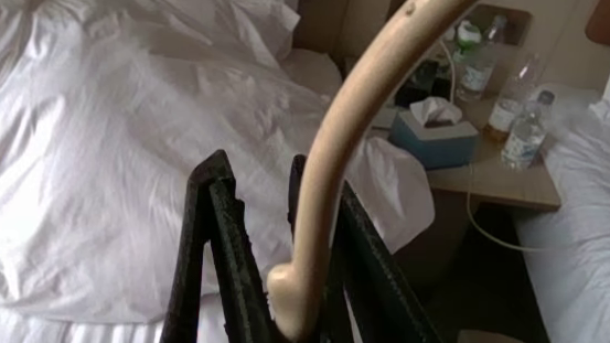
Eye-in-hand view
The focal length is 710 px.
Compare the duvet seen at (82, 127) with the bedside table seen at (491, 182): which one is closer to the camera?
=> the duvet
Find the depth of point (521, 121).
=> about 1.75 meters
What's the depth to point (129, 24)?
=> about 1.09 meters
How far apart, point to point, are point (192, 137) and the bedside table seen at (491, 182)?
=> about 0.87 meters
Find the distance between point (196, 115) and the duvet seen at (82, 127).
=> about 0.17 meters
Compare point (196, 115) with point (547, 140): which one is closer to the camera?
=> point (196, 115)
